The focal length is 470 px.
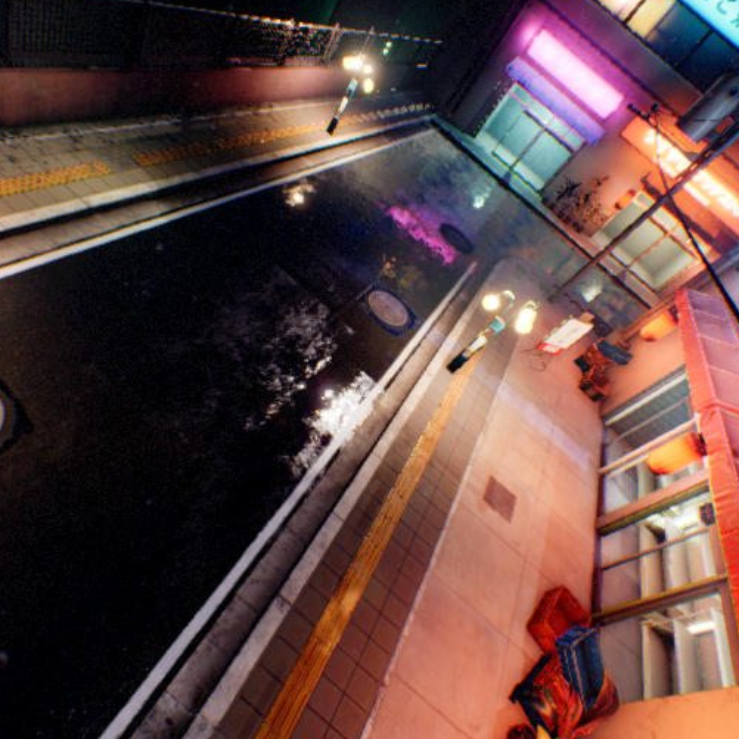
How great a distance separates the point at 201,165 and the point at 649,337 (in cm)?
1165

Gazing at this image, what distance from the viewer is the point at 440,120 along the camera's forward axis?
2230cm

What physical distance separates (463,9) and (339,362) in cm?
2182

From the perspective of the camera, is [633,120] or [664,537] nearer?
[664,537]

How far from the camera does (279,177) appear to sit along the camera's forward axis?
11.9 metres

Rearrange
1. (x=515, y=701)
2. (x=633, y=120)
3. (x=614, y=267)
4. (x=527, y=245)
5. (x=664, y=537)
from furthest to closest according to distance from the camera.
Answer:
(x=614, y=267) > (x=633, y=120) > (x=527, y=245) > (x=664, y=537) > (x=515, y=701)

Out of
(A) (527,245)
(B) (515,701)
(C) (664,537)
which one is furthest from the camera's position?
(A) (527,245)

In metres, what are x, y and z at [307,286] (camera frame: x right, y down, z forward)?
(-1.31, -1.75, 9.92)

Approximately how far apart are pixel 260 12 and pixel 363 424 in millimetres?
33723

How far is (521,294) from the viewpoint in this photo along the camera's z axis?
14981 mm

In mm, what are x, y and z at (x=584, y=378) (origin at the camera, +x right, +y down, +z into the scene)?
(6003, 231, 13191)

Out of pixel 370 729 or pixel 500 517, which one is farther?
pixel 500 517

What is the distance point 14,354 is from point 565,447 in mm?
10583

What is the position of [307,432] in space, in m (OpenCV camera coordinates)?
(-1.01, 1.02, 7.69)

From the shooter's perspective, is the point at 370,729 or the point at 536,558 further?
the point at 536,558

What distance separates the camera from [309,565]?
6.18 meters

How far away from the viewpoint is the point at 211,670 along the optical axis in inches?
202

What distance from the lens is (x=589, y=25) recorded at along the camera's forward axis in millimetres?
19037

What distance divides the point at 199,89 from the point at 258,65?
2018mm

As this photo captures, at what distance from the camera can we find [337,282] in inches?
416

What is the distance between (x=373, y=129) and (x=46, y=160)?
466 inches

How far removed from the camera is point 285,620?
5.64 metres

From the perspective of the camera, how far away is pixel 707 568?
8.56 m
